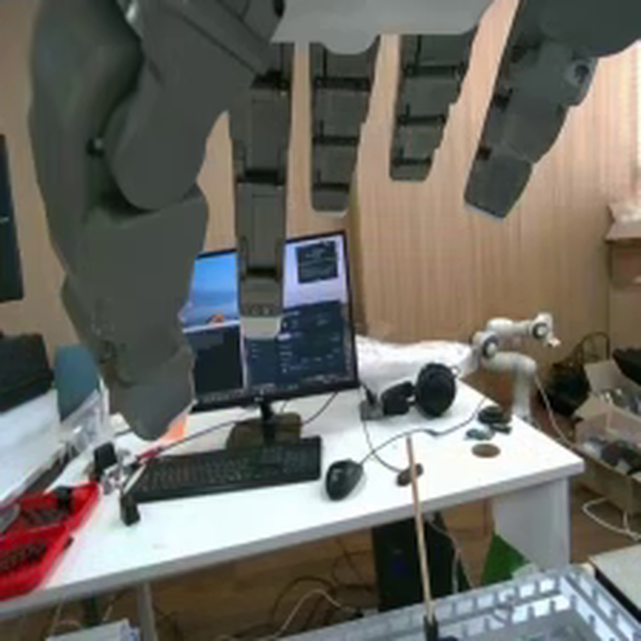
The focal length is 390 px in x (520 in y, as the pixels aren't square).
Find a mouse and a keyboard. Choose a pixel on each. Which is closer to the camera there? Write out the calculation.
Mouse: pixel (341, 479), depth: about 77.0 cm
Keyboard: pixel (296, 462), depth: about 88.4 cm
Compare the depths: 77.0 < 88.4
Answer: mouse
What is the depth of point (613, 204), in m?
2.83
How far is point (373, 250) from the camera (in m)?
2.54
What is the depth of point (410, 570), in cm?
98.2
